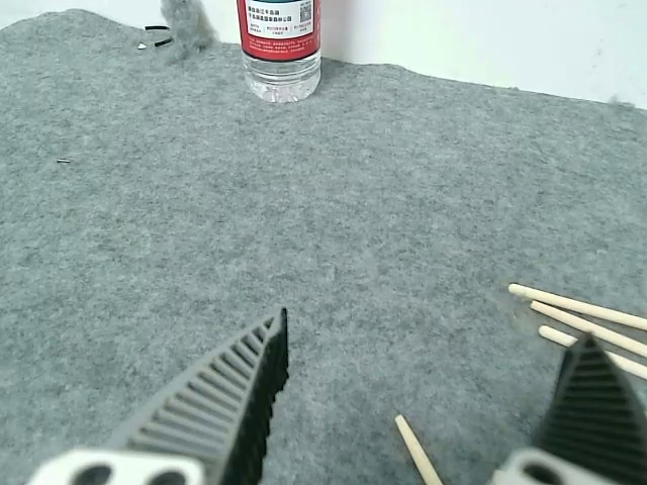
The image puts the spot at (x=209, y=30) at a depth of 43.1 centimetres.
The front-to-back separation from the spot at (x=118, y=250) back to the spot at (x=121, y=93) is 11.5 centimetres.
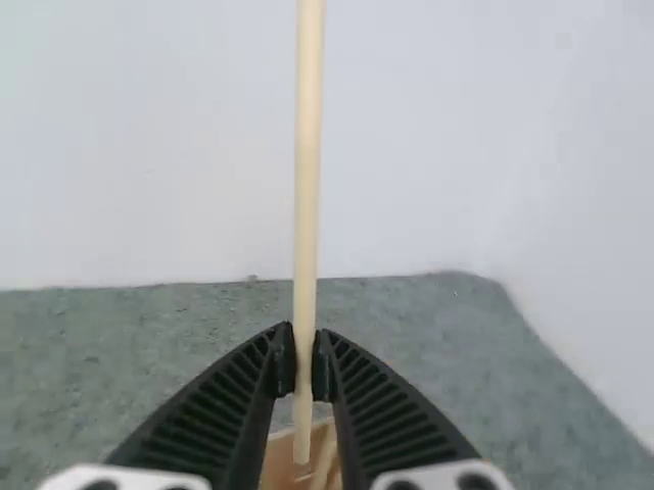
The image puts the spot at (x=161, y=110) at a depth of 38.5 centimetres.
